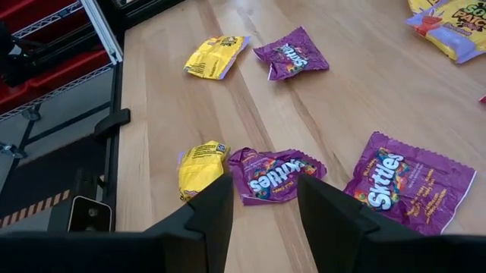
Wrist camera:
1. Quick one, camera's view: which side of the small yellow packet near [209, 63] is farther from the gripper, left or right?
left
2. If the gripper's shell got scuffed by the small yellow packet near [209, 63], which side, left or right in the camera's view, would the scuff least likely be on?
right
